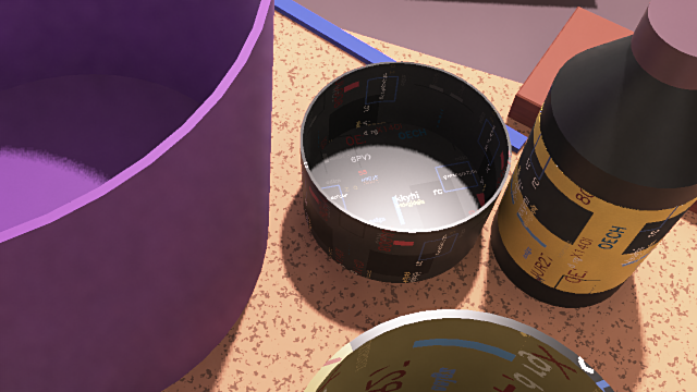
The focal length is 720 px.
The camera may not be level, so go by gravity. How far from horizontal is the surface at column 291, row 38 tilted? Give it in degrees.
~0°
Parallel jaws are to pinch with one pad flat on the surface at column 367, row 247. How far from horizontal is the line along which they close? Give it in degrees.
~2°
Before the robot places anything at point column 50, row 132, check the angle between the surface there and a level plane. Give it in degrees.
~0°
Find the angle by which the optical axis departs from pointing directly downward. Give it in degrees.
~33°
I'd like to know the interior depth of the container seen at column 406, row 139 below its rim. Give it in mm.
~40 mm
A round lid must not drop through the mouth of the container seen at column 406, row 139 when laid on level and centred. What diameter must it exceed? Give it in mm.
~84 mm
